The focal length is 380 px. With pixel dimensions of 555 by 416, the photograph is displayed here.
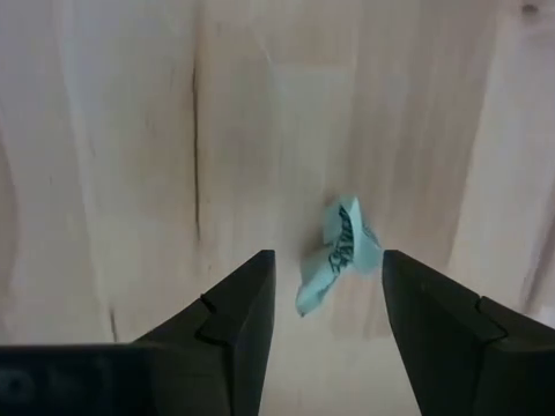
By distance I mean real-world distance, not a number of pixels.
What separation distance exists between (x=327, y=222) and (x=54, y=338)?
120 mm

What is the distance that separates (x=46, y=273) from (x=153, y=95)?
0.080m

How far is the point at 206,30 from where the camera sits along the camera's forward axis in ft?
0.378

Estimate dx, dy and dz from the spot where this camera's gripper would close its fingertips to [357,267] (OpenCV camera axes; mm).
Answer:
(11, 3, 24)

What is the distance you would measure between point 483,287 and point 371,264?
2.00 inches

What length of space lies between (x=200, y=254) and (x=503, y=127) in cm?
11.6

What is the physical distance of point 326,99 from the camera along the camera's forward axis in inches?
4.78

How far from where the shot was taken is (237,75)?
120mm

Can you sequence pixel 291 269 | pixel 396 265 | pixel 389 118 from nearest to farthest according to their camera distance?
pixel 396 265 → pixel 389 118 → pixel 291 269

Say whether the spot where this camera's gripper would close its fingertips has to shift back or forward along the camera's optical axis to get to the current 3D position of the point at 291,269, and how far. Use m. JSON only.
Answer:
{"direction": "forward", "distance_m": 0.034}

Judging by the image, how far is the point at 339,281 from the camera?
0.142 m

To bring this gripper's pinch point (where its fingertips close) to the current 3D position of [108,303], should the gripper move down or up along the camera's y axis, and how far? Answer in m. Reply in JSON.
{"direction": "down", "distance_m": 0.019}

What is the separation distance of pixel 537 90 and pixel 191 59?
11.3 cm

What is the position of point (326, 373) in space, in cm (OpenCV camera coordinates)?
(2.1, 7.0, 15.8)

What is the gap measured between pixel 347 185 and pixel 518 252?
73 mm

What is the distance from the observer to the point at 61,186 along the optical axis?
134 millimetres

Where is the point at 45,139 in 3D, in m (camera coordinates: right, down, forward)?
(-0.076, -0.023, 0.129)

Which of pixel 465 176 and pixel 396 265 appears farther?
pixel 465 176

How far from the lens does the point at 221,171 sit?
0.131 metres

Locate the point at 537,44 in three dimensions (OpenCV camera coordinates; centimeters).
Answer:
(8.4, -5.3, 11.4)

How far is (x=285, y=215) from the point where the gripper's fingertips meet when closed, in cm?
3.5

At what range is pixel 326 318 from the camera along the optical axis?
0.490ft

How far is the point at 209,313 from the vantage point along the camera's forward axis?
0.225 ft

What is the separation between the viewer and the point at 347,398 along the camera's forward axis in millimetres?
162

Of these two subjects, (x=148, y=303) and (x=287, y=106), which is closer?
(x=287, y=106)

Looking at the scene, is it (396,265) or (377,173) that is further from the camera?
(377,173)

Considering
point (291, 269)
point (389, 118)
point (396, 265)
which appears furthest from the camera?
point (291, 269)
